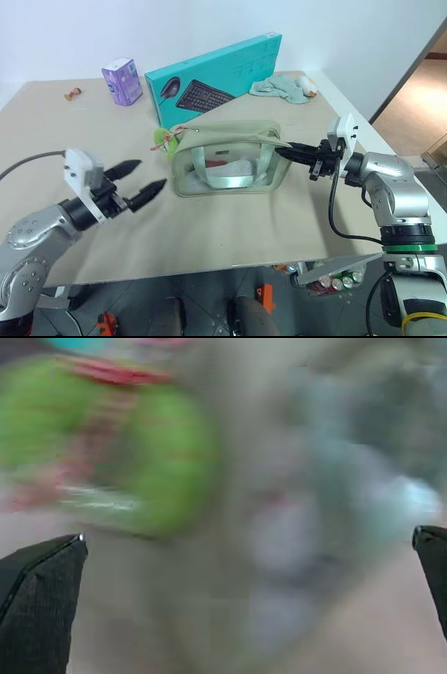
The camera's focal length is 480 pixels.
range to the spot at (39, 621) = 7.5 cm
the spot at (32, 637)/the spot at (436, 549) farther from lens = The spot at (436, 549)
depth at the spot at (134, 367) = 16.5 cm
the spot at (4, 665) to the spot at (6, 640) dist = 0.3 cm
